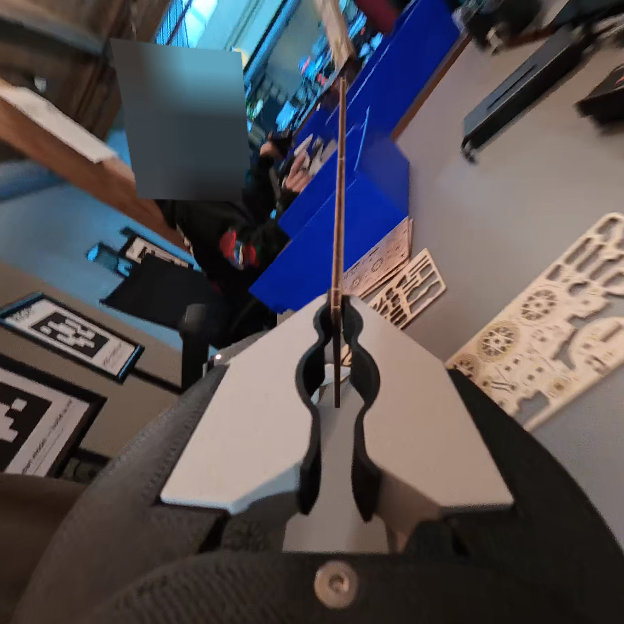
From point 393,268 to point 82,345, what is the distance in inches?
35.18

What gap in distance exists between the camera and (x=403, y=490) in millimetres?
64

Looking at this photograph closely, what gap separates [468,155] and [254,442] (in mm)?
460

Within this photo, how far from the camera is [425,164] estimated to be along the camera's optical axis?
1.830 feet

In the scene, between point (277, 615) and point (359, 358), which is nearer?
point (277, 615)

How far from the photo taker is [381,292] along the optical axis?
453mm

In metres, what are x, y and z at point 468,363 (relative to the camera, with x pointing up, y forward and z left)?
(-0.040, 0.270, -0.120)

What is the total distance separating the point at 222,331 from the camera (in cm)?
135.3

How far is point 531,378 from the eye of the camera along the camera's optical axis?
0.720 ft

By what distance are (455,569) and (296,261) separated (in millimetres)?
542

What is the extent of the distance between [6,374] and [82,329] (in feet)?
0.930

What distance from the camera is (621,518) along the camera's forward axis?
0.487 feet

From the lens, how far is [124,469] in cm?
7.1

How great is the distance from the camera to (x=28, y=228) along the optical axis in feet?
14.641

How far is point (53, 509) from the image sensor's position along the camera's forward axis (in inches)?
14.21

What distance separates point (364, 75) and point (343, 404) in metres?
0.858

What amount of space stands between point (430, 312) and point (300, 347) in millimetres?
274

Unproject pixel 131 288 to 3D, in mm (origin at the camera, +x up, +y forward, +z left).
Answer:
(82, 1393, 637)

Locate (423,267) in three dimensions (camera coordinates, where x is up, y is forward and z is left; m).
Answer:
(0.049, 0.402, -0.125)
